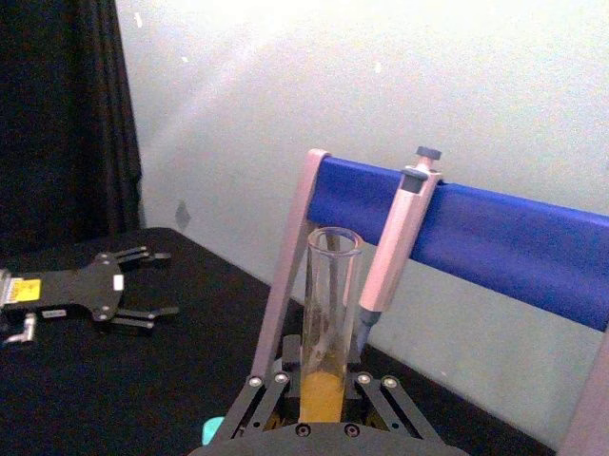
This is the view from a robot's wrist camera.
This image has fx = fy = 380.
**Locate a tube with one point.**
[328, 333]

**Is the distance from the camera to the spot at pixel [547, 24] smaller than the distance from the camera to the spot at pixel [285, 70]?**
yes

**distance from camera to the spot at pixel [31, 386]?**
around 41.0 centimetres

